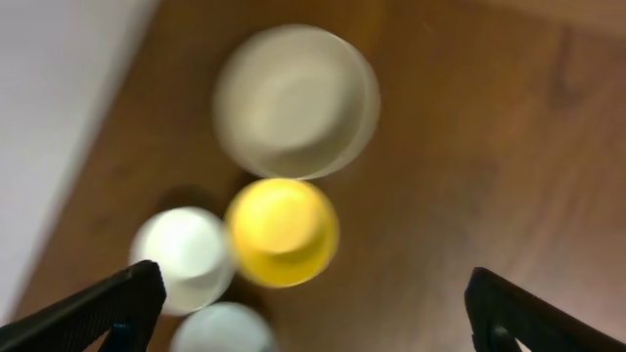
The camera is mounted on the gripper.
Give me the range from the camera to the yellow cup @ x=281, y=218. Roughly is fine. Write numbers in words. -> Thirty-nine centimetres.
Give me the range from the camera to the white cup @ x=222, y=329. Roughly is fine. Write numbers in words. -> Thirty-nine centimetres.
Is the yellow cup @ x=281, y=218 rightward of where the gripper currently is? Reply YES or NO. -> NO.
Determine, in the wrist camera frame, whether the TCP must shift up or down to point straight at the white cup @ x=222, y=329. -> Down.
